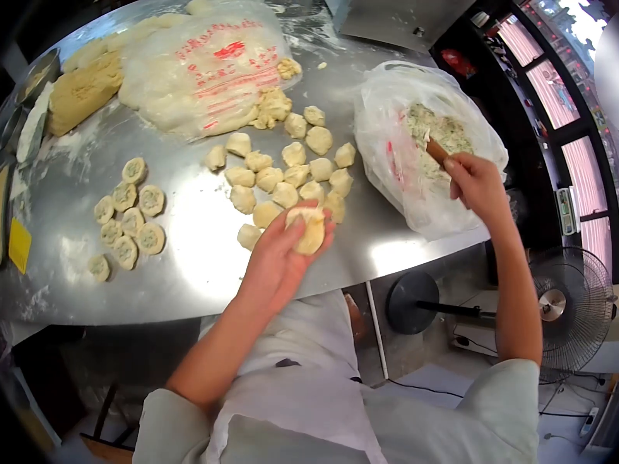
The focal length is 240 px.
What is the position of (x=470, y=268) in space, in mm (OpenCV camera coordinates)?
(1231, 296, 1519)

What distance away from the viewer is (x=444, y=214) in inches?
13.98

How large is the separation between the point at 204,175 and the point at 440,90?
52.4cm

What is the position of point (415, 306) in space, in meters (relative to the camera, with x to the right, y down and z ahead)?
(0.685, 0.495, 1.399)

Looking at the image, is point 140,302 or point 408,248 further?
point 408,248

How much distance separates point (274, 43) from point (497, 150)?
57.4 cm

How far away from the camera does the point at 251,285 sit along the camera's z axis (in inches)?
10.98

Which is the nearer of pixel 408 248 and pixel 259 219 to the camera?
pixel 259 219

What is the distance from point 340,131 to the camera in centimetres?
52.7

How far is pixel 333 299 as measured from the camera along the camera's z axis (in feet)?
1.769

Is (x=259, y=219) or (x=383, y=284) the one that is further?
(x=383, y=284)

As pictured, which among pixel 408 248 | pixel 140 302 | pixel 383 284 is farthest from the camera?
pixel 383 284

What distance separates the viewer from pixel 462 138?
1.481ft

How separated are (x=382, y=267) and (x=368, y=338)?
1049mm

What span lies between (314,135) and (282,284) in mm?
320

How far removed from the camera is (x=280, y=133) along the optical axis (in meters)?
0.474

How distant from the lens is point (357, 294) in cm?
134.7

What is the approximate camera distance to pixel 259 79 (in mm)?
413

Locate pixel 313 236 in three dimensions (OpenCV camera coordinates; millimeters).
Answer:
(5, 6, 324)

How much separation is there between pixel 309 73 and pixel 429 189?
41.4 centimetres

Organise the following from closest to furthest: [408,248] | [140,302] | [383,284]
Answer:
[140,302] < [408,248] < [383,284]

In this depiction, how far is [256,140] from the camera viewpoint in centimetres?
45.7

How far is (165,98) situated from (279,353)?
1.811ft
